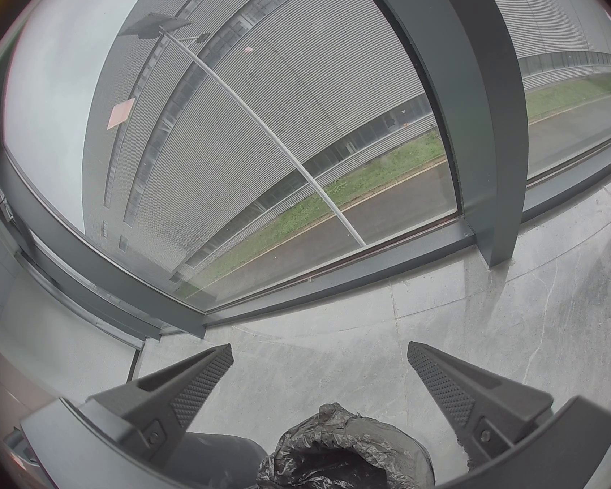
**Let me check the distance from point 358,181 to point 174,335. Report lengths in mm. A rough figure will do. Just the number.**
1969

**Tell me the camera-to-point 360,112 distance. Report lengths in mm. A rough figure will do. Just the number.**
281

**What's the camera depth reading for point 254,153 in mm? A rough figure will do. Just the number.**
363

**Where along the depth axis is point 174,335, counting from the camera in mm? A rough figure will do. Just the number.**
1438

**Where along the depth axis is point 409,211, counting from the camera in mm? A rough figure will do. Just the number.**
416

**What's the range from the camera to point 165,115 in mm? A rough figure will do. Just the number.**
296

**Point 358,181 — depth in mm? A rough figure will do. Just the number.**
384

